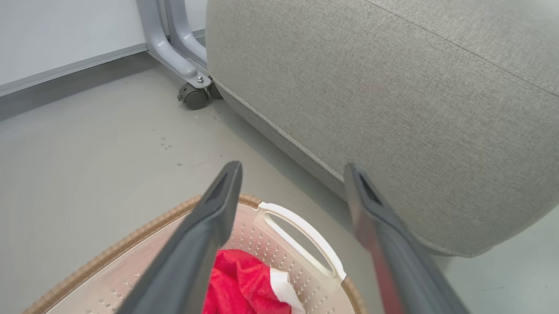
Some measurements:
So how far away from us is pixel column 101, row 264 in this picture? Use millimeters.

Looking through the camera, pixel column 101, row 264 is about 233 millimeters away.

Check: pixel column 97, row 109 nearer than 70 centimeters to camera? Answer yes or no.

Yes

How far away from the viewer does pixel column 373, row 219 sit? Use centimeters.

Pixel column 373, row 219 has a depth from the camera of 7.9 centimeters.

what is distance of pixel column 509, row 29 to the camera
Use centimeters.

The depth of pixel column 509, row 29 is 23.1 centimeters.

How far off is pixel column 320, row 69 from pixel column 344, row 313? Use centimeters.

A straight line from pixel column 344, row 313 to pixel column 320, row 69 would be 27.1 centimeters long.

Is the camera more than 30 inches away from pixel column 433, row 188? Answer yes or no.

No

